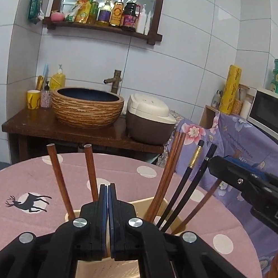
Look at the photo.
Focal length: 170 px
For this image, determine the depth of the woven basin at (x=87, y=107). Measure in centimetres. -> ~70.6 centimetres
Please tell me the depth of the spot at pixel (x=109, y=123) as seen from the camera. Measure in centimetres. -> ~83.5 centimetres
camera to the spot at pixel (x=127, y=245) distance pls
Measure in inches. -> ~2.7 inches
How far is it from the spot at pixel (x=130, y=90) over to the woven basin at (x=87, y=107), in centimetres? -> ~50.8 centimetres
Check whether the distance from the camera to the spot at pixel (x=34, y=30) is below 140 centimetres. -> Yes
